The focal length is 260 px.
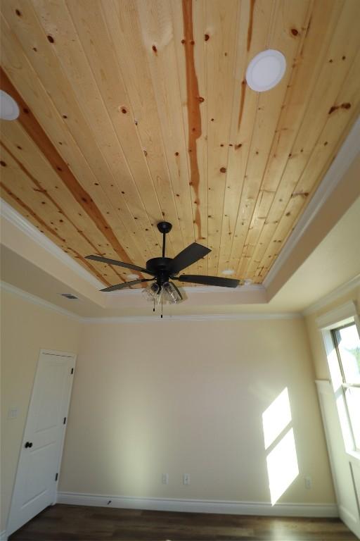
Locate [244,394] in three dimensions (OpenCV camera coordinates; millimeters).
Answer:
(927, 1789, 3787)

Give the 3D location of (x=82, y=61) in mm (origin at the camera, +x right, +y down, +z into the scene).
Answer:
(-417, -894, 1126)

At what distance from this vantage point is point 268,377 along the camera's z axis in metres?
3.81

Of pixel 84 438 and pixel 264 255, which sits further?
pixel 84 438

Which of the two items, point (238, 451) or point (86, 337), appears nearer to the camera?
point (238, 451)

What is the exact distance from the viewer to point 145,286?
358cm

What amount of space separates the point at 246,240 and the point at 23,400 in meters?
3.15

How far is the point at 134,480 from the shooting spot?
361 cm

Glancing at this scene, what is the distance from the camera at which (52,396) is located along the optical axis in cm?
365

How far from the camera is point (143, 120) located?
4.46 ft

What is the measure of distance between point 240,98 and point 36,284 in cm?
268

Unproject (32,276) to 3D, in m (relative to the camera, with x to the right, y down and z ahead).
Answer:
(-1.50, 0.06, 2.67)

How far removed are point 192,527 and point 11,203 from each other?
3952 millimetres

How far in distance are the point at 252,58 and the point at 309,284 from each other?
2.29 meters

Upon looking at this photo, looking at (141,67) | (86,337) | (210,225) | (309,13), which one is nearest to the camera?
(309,13)

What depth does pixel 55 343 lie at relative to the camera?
376cm

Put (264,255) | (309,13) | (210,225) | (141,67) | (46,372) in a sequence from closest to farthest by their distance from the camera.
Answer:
(309,13)
(141,67)
(210,225)
(264,255)
(46,372)

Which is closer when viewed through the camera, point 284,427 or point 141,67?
point 141,67

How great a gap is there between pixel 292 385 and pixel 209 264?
7.37ft

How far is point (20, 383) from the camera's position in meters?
3.07

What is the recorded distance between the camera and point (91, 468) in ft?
12.2

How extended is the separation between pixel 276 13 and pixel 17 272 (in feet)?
8.93

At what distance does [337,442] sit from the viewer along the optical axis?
10.5 ft
